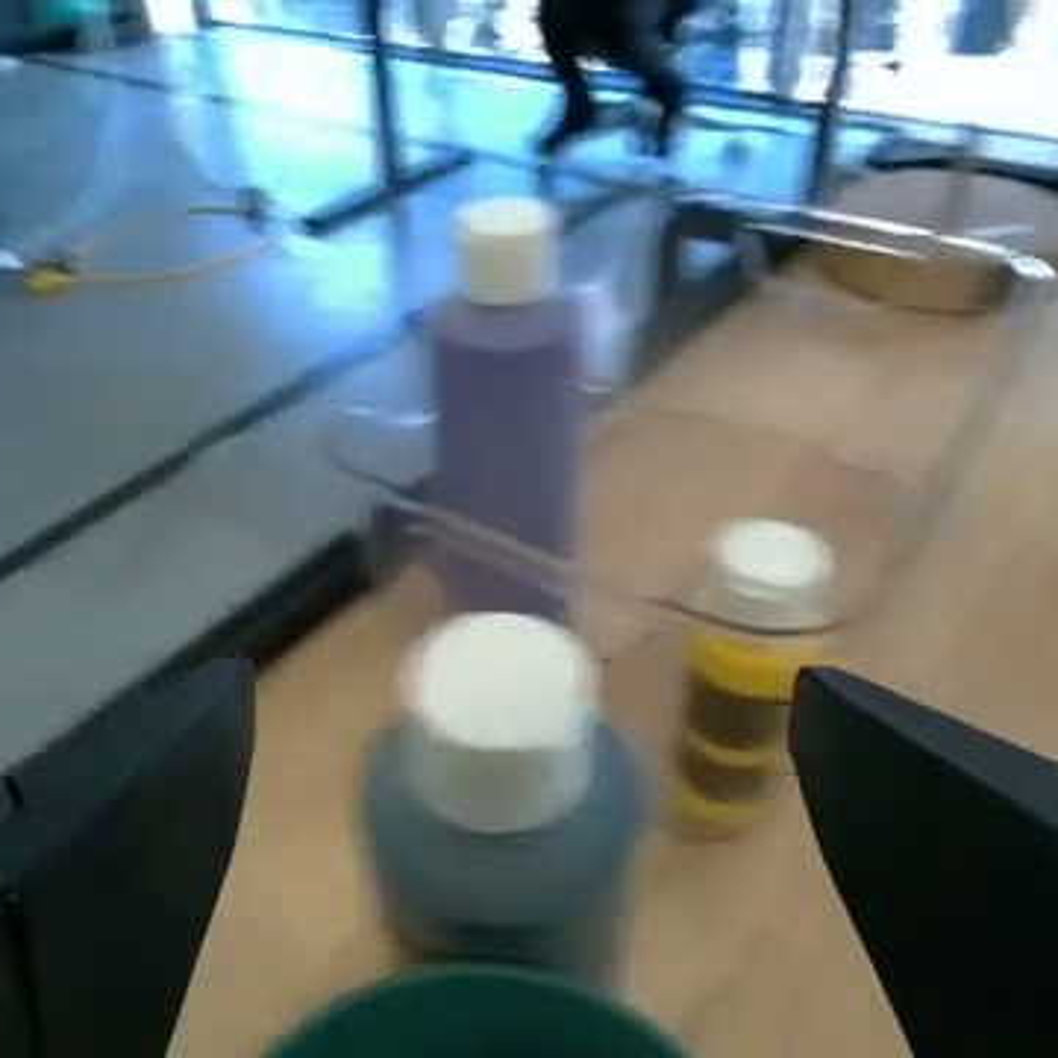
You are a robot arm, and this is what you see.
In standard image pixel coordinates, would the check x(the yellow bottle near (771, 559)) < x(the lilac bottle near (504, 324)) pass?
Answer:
no
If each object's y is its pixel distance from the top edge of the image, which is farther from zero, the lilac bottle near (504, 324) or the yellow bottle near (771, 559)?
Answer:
the yellow bottle
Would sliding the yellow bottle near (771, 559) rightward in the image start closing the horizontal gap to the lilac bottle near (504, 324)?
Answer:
no
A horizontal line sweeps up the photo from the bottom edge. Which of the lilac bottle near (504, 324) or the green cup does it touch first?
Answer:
the green cup
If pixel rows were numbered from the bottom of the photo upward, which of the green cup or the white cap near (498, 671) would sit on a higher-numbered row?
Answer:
the white cap
